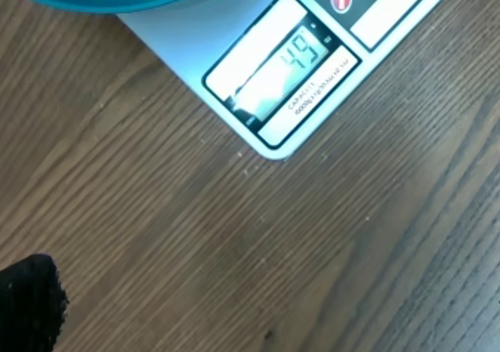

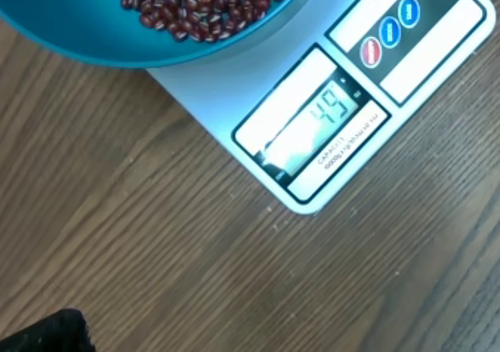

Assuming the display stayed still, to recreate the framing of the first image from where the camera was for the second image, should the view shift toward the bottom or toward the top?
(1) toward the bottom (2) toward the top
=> (1)
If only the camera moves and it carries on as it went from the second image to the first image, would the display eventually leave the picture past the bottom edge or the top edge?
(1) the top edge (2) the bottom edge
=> (1)
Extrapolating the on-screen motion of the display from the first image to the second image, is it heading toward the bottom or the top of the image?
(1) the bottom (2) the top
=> (1)
